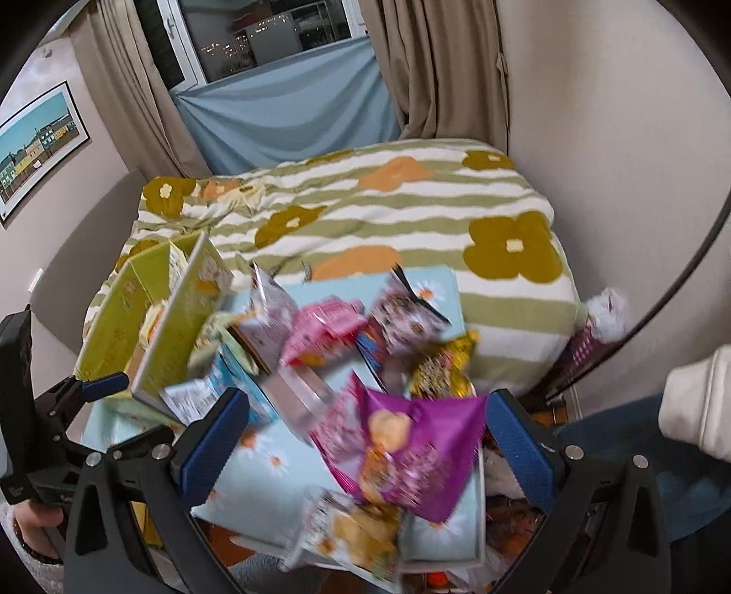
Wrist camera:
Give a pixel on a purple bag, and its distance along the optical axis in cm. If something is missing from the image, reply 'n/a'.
<406, 452>, 20.7 centimeters
